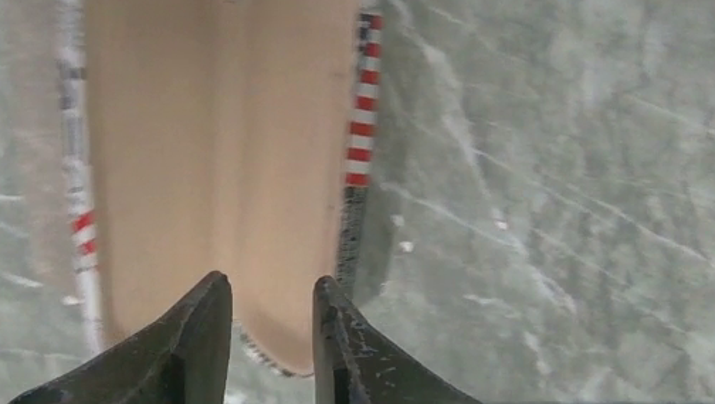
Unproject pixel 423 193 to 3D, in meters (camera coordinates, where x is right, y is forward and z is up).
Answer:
(0.023, 0.222, 0.003)

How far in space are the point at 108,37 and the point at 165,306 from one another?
4.73 inches

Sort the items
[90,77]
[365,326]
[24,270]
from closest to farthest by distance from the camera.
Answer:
1. [365,326]
2. [90,77]
3. [24,270]

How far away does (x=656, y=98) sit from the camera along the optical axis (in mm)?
187

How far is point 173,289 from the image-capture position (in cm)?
25.3

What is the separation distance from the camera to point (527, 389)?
0.773 ft

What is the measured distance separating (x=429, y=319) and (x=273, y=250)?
2.68 inches

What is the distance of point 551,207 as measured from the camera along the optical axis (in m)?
0.208

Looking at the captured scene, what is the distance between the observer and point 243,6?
21.1 centimetres

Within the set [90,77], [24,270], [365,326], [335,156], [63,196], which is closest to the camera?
[365,326]

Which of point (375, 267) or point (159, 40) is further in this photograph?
point (375, 267)

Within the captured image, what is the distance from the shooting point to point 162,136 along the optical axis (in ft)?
0.739

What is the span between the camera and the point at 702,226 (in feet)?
0.639

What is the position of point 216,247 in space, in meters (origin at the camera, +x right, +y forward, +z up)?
(-0.061, 0.258, -0.019)

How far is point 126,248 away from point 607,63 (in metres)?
0.179

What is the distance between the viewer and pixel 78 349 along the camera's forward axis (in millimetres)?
326

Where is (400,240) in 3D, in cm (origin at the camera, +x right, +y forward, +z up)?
(1.5, 23.2, -1.4)

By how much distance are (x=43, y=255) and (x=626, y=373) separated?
0.236 meters

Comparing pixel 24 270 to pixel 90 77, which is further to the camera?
pixel 24 270

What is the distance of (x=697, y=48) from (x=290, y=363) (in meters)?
0.174

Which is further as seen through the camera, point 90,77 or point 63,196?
point 63,196

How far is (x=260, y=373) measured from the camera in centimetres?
28.2

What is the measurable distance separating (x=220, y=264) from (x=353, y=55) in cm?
12.3
